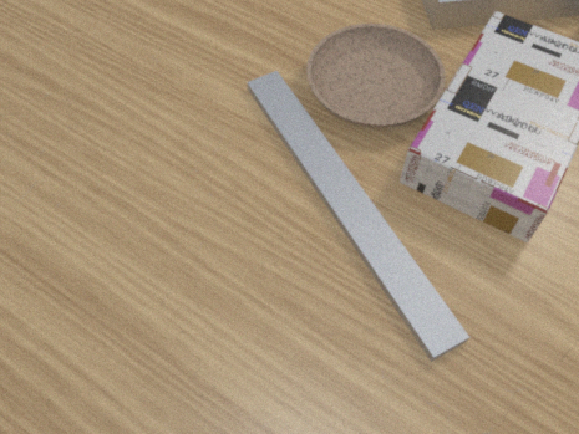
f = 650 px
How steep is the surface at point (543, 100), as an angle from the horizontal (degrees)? 0°
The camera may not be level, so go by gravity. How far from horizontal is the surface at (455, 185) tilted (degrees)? 90°
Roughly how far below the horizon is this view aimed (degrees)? 59°
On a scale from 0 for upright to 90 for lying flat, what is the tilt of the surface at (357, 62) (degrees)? 90°
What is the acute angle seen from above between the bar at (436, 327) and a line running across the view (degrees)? 62°
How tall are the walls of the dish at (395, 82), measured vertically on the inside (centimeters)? 1 centimeter
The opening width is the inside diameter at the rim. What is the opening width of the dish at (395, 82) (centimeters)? 7 centimeters
